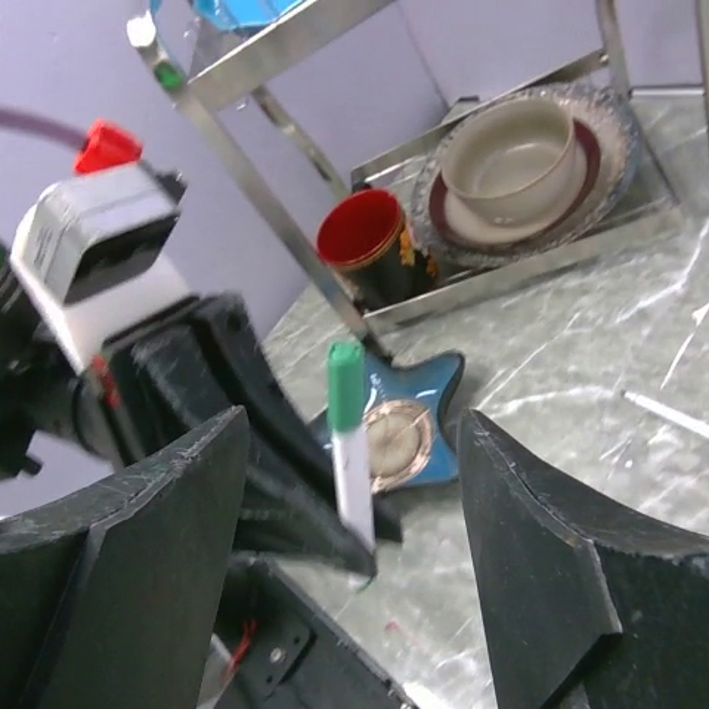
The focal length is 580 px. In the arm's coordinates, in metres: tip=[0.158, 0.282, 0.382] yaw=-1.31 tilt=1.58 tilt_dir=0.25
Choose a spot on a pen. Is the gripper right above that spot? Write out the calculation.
Pen: at (353, 480)
Spot straight below the gripper: (632, 686)
Gap right in the picture ≈ -0.035 m
Gap up in the picture ≈ 0.020 m
Picture right, in the arm's axes = (cos(yaw), sin(yaw)) = (cos(-1.31), sin(-1.31)) = (0.258, -0.966)
Picture up, in the arm's axes = (-sin(yaw), cos(yaw)) = (0.966, 0.258)
Move = gap right × picture right + gap up × picture up = -0.035 × (0.258, -0.966) + 0.020 × (0.966, 0.258) = (0.010, 0.039) m
Goal = tip + move = (0.158, 0.282) + (0.010, 0.039) = (0.168, 0.321) m
Distance to move = √(0.010² + 0.039²) = 0.040 m
Lined up (within 0.02 m)? 0.040 ≥ 0.02, so no
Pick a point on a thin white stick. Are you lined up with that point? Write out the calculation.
Thin white stick: at (672, 417)
Spot straight below the gripper: (632, 686)
Gap right in the picture ≈ 0.085 m
Gap up in the picture ≈ 0.191 m
Picture right, in the arm's axes = (cos(yaw), sin(yaw)) = (cos(-1.31), sin(-1.31)) = (0.258, -0.966)
Picture up, in the arm's axes = (-sin(yaw), cos(yaw)) = (0.966, 0.258)
Move = gap right × picture right + gap up × picture up = 0.085 × (0.258, -0.966) + 0.191 × (0.966, 0.258) = (0.206, -0.033) m
Goal = tip + move = (0.158, 0.282) + (0.206, -0.033) = (0.364, 0.249) m
Distance to move = √(0.206² + (-0.033)²) = 0.209 m
Lined up (within 0.02 m)? 0.209 ≥ 0.02, so no
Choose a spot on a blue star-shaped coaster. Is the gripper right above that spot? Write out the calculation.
Blue star-shaped coaster: at (439, 467)
Spot straight below the gripper: (632, 686)
Gap right in the picture ≈ -0.119 m
Gap up in the picture ≈ 0.188 m
Picture right, in the arm's axes = (cos(yaw), sin(yaw)) = (cos(-1.31), sin(-1.31)) = (0.258, -0.966)
Picture up, in the arm's axes = (-sin(yaw), cos(yaw)) = (0.966, 0.258)
Move = gap right × picture right + gap up × picture up = -0.119 × (0.258, -0.966) + 0.188 × (0.966, 0.258) = (0.151, 0.163) m
Goal = tip + move = (0.158, 0.282) + (0.151, 0.163) = (0.309, 0.445) m
Distance to move = √(0.151² + 0.163²) = 0.222 m
Lined up (within 0.02 m)? 0.222 ≥ 0.02, so no
